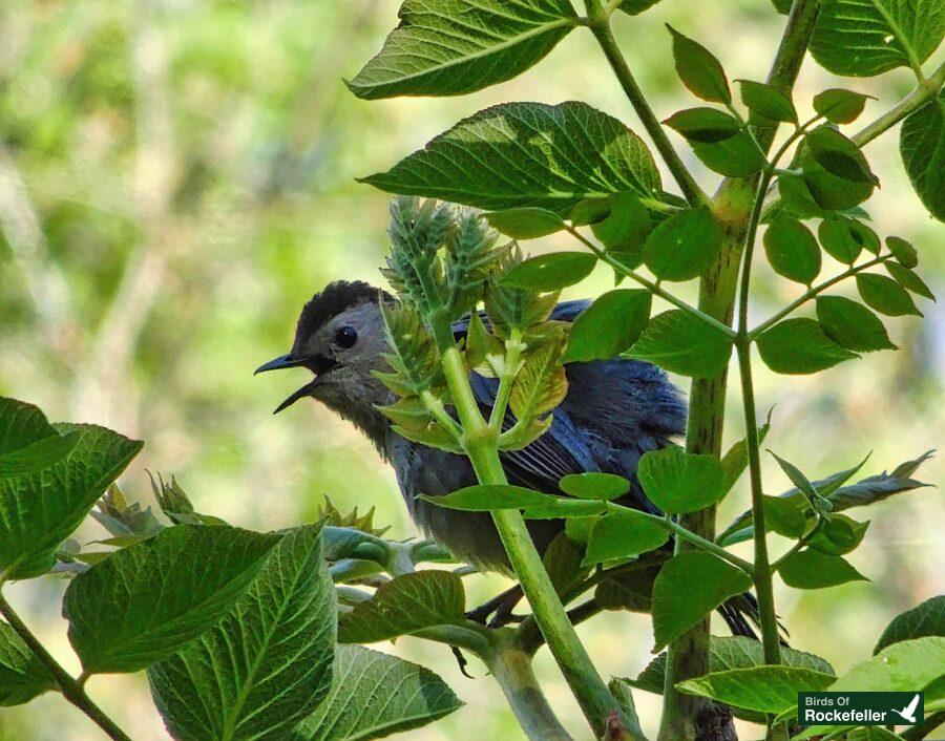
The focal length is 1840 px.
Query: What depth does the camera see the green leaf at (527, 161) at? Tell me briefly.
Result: Somewhere near 554mm.
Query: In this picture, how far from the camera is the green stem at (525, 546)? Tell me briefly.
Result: Roughly 547mm.
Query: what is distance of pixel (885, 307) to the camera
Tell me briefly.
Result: 551mm, roughly.
